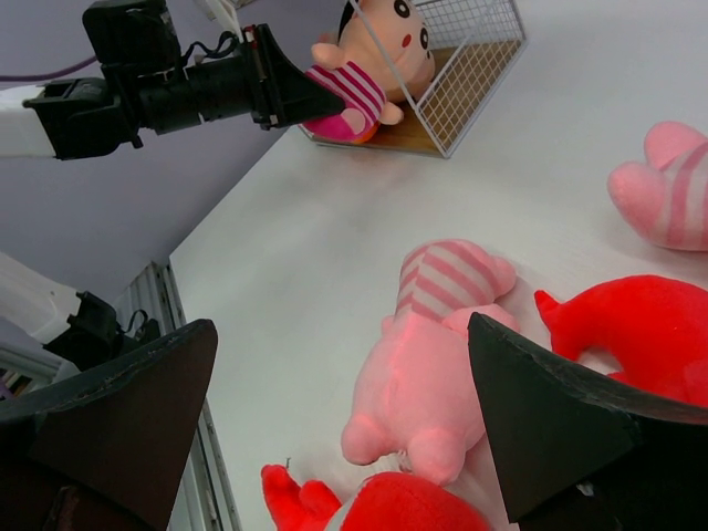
**Question:** Fingertips to the pink striped animal at (659, 196): how far? Give it in inches. Round it. Digits only.
**Answer:** 10

